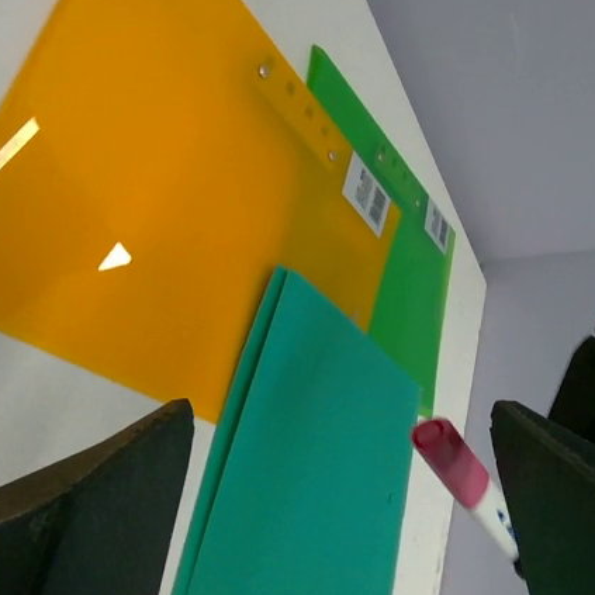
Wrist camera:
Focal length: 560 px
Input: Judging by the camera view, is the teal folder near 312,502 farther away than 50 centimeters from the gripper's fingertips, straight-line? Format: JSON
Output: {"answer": false}
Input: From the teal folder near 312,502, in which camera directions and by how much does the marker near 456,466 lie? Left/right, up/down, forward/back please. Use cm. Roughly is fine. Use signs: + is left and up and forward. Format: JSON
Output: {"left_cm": -6, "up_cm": 9, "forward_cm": -23}
